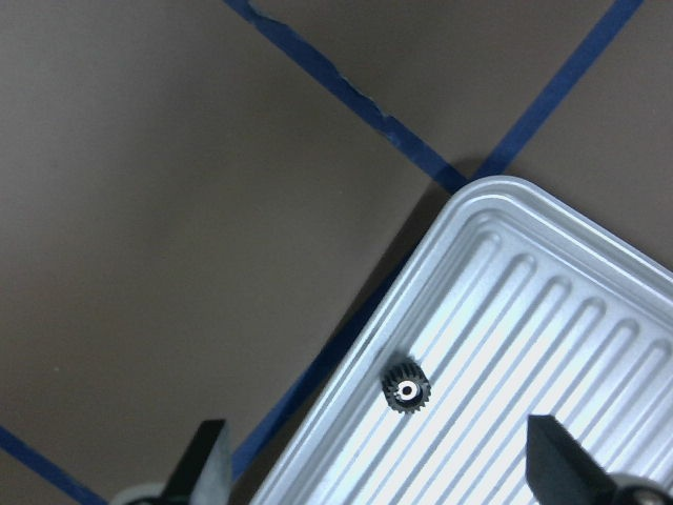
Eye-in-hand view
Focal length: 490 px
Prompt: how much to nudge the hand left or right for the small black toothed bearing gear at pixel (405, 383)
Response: Close to 1.9cm right.

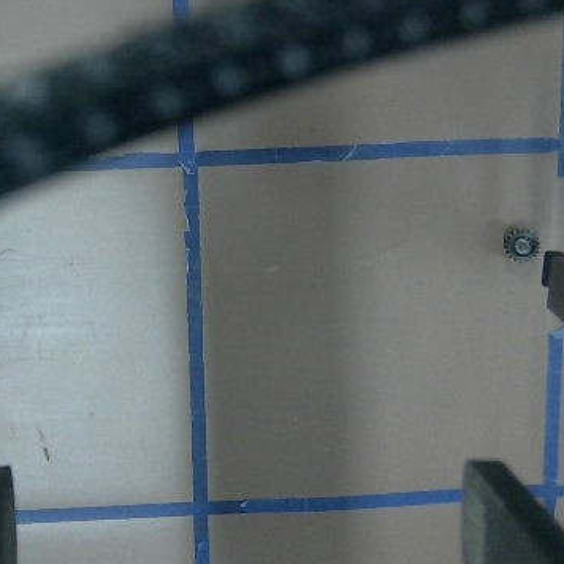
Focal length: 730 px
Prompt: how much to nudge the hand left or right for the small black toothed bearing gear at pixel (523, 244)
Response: Close to 21.0cm right.

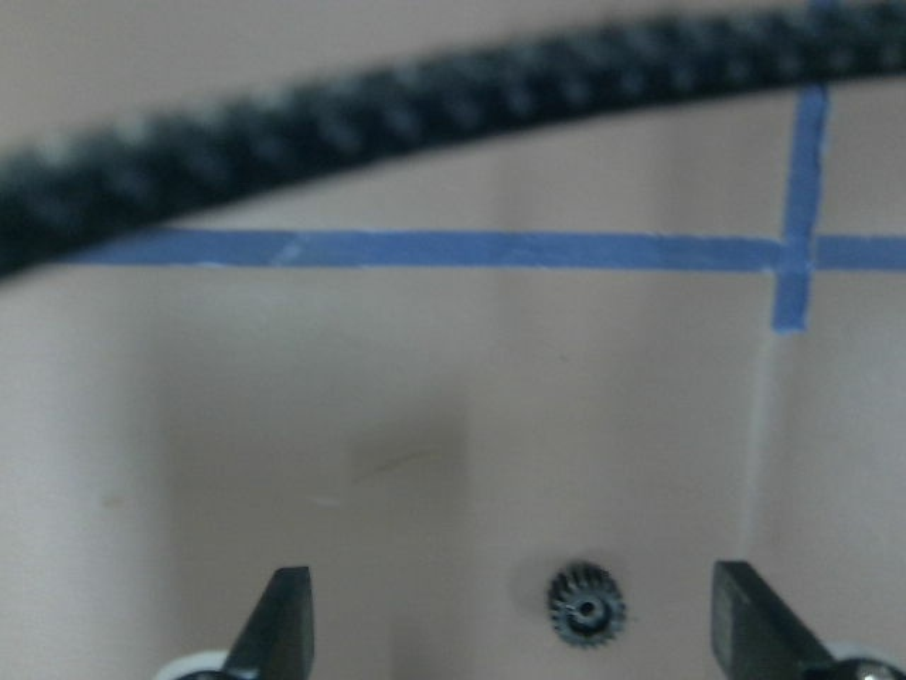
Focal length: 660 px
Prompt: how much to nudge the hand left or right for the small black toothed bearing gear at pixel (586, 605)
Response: Close to 2.6cm right.

